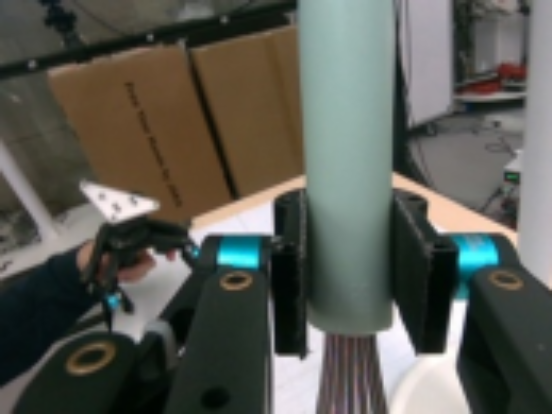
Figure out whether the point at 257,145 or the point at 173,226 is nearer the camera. The point at 173,226.
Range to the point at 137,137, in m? 2.09 metres.
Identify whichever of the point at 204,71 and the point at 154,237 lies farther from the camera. The point at 204,71.
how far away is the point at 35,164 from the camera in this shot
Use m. 2.75 metres.
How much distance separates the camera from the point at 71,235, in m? 2.35 metres.
